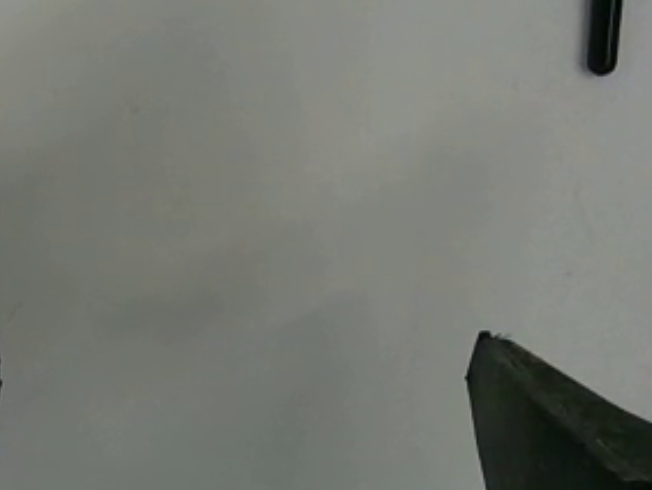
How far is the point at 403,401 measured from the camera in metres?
0.218

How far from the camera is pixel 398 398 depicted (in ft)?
0.716

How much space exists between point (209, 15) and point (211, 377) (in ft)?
0.281

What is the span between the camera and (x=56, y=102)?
0.634ft

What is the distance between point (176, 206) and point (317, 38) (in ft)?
0.160

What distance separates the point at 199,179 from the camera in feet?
0.652

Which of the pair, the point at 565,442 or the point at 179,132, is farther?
the point at 179,132

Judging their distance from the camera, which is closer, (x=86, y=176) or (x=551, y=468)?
(x=551, y=468)

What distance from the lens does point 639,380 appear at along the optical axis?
21.5cm

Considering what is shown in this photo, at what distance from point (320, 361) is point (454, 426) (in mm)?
36

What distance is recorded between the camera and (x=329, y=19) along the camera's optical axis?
18.6 cm

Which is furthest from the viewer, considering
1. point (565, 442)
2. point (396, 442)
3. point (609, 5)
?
point (396, 442)

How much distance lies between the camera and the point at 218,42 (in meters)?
0.188

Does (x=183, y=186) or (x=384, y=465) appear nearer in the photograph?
(x=183, y=186)

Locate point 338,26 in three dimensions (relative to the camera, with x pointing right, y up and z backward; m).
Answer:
(0.002, 0.045, -0.186)

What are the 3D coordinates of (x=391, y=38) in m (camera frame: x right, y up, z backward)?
(0.013, 0.042, -0.187)

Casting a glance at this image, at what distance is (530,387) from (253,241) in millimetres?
96

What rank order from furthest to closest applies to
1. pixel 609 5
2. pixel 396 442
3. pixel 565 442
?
pixel 396 442 → pixel 609 5 → pixel 565 442

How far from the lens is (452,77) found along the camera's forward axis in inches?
7.47

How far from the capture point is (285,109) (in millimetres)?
193

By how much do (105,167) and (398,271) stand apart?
7.0cm

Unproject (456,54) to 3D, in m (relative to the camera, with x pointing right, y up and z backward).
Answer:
(0.027, 0.039, -0.188)

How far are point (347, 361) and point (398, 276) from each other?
25mm
